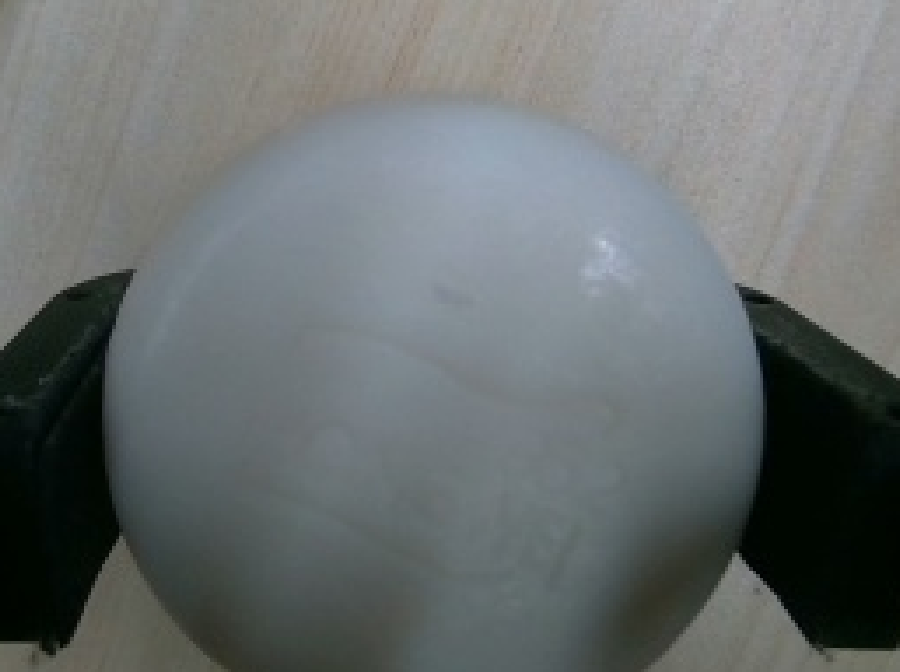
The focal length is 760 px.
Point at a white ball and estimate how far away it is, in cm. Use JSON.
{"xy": [435, 400], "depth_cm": 6.7}
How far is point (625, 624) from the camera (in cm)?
7.1
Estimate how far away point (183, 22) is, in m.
0.119
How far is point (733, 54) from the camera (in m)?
0.116
